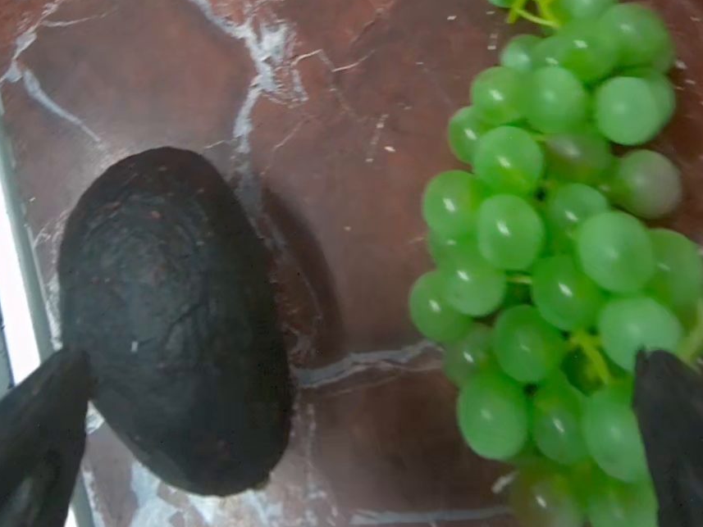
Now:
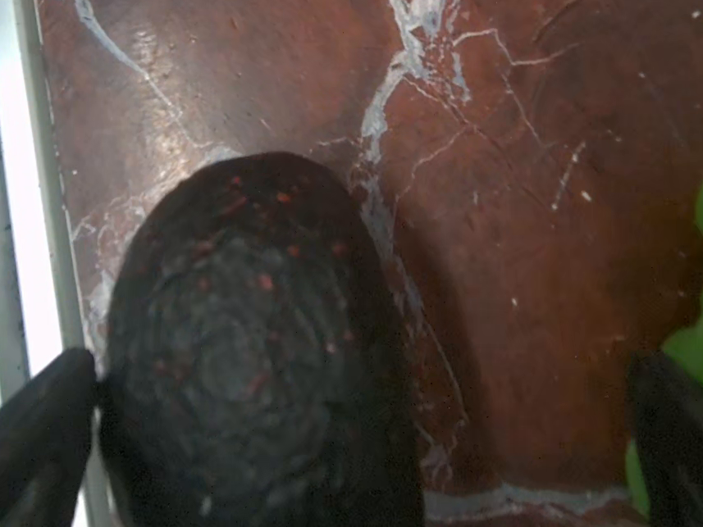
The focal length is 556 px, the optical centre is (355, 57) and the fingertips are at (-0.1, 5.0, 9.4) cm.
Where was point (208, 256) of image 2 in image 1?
[117, 209]
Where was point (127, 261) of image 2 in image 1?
[66, 231]
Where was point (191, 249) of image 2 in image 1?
[106, 209]
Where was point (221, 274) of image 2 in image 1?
[127, 216]
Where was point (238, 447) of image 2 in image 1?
[149, 309]
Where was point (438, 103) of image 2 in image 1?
[285, 105]
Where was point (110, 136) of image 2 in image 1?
[56, 170]
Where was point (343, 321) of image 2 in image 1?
[206, 227]
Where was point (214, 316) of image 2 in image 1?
[125, 240]
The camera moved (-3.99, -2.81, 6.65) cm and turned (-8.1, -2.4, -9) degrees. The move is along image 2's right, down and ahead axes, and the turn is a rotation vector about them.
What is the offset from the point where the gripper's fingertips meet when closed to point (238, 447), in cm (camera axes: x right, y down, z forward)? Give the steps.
Same point in image 1: (149, 309)
Lens distortion: small
With the camera's turn undone = (149, 309) rotated by (8.1, 2.4, 9) degrees = (156, 186)
Shift in y = 186 − 447 = -261 px
Pixels from centre = 186 − 57 = 129 px
Depth = (focal length × move down − pixels from centre × move ahead) / shift = (556 × (-2.81) − 129 × 6.65) / (-261) = (-1562.36 − 857.85) / (-261) = -2420.21 / (-261) = 9.3 cm
Right of the camera ≈ -1.9 cm
Down from the camera ≈ 6.1 cm
From the fingertips = (right, down, depth) − fingertips = (-1.9, 6.1, 9.3) − (-0.1, 5.0, 9.4) = (-1.8, 1.1, -0.1) cm
Between the fingers? yes
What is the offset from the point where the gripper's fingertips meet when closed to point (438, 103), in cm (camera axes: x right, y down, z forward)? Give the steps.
Same point in image 1: (285, 105)
Lens distortion: small
With the camera's turn undone = (285, 105) rotated by (8.1, 2.4, 9) degrees = (308, 17)
Shift in x = 308 − 438 = -130 px
Pixels from centre = 308 − 355 = -47 px
Depth = (focal length × move right − pixels from centre × move ahead) / shift = (556 × (-3.99) − (-47) × 6.65) / (-130) = (-2218.44 − (-312.55)) / (-130) = -1905.89 / (-130) = 14.7 cm
Right of the camera = (x − centre x) × depth / focal length = (438 − 355) × 14.7 / 556 = 2.2 cm
Down from the camera = (y − centre y) × depth / focal length = (103 − 57) × 14.7 / 556 = 1.2 cm
From the fingertips = (right, down, depth) − fingertips = (2.2, 1.2, 14.7) − (-0.1, 5.0, 9.4) = (2.3, -3.8, 5.3) cm
Between the fingers? no
